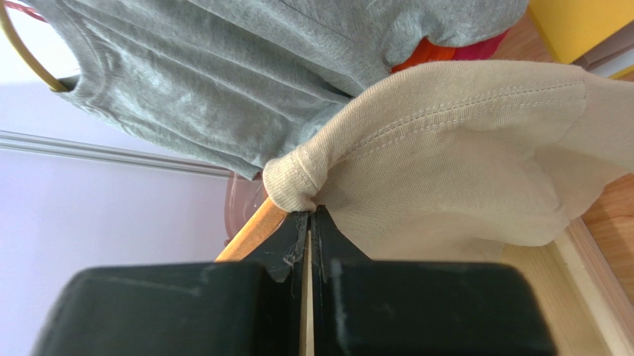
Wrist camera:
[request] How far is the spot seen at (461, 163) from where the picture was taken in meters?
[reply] 0.147
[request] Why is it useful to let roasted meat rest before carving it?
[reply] Resting lets the juices settle through the meat, so less is lost when it is cut.
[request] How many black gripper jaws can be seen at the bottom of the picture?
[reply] Two
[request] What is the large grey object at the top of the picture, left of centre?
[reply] It is a piece of grey fabric that looks like a garment.
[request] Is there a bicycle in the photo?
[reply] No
